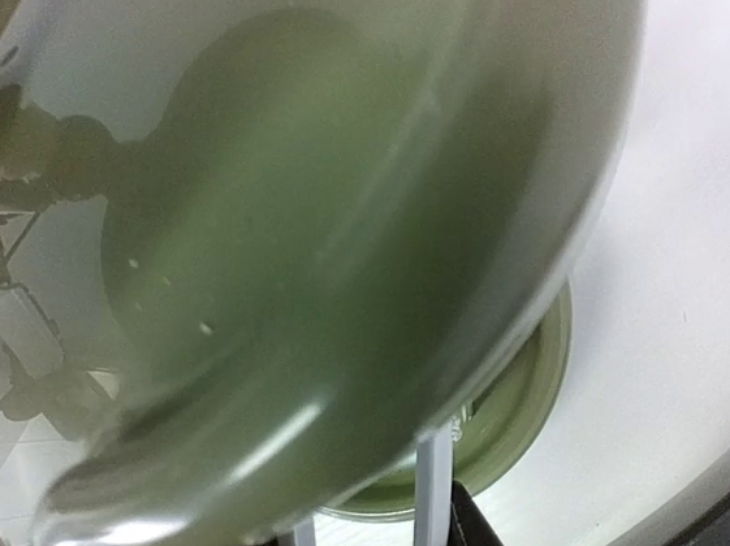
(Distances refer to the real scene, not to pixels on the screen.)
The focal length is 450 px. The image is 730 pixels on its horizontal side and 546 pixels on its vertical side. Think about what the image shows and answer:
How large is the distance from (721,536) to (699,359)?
0.262 feet

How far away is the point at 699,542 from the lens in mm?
124

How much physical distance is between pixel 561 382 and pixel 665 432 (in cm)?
4.9

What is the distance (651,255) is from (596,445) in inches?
2.95

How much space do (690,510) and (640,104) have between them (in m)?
0.17

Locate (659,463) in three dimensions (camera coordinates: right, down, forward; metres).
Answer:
(0.114, 0.074, 0.137)

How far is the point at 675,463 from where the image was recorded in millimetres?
134

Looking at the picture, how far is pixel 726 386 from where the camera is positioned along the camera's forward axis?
129 millimetres

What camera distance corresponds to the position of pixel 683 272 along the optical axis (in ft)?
0.46

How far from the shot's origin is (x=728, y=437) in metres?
0.13

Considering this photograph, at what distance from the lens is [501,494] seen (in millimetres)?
158

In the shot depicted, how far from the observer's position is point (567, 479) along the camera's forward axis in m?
0.15

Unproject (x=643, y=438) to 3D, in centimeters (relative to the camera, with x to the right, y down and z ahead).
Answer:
(10.6, 6.3, 14.0)

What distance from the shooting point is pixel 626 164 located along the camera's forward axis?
0.491 feet

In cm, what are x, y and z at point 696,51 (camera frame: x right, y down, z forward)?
(14.0, -9.5, 13.7)

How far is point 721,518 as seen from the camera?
0.12m

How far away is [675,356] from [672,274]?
3.1 cm
